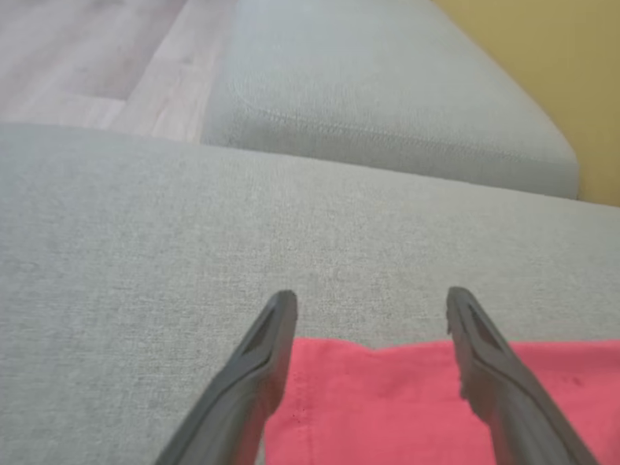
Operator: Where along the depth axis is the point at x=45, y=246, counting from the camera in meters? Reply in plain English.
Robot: The depth at the point at x=45, y=246 is 0.225 metres.
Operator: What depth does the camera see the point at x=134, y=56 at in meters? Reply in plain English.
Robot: The point at x=134, y=56 has a depth from the camera of 1.330 metres.
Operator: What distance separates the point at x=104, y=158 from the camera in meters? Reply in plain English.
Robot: The distance between the camera and the point at x=104, y=158 comes out to 0.301 metres.
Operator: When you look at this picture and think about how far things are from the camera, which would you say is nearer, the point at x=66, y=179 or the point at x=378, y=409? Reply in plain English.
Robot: Depth-wise, of the point at x=66, y=179 and the point at x=378, y=409, the nearer is the point at x=378, y=409.
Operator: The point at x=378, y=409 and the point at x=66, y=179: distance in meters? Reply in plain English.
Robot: The point at x=378, y=409 and the point at x=66, y=179 are 0.245 metres apart.
